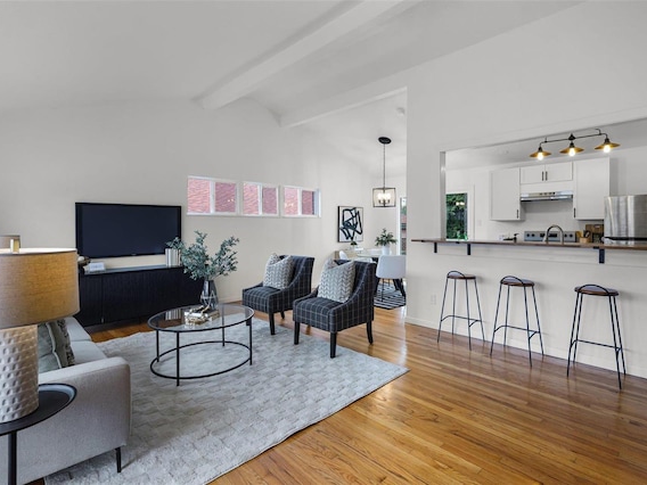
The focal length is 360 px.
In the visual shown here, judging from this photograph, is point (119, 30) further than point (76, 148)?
No

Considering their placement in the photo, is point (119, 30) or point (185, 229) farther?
point (185, 229)

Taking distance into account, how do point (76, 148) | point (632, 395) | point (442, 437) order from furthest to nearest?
point (76, 148)
point (632, 395)
point (442, 437)

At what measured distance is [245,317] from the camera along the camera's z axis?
3398mm

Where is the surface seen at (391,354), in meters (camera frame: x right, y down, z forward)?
(0.69, 1.13, 3.61)

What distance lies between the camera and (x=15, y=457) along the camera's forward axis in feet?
4.54

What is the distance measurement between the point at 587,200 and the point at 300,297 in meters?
4.65

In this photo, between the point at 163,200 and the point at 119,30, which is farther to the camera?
the point at 163,200

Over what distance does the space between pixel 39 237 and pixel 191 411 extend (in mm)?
3371

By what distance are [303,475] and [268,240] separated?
5.08 m

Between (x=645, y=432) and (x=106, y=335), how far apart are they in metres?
5.14

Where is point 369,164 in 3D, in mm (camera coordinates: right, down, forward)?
(1091, -1821, 8404)

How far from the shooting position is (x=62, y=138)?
15.1 ft

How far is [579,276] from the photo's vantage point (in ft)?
10.9

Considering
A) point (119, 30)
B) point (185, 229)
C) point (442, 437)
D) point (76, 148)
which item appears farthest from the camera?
point (185, 229)

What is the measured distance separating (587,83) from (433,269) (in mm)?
2426

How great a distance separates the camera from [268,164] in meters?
6.72

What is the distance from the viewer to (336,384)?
2.94 m

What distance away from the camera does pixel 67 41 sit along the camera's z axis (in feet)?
10.2

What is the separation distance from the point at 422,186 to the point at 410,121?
0.86m

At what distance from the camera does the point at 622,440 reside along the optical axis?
212 centimetres

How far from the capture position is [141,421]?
244 centimetres

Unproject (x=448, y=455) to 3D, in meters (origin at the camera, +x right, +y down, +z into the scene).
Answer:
(0.71, 1.21, 2.03)
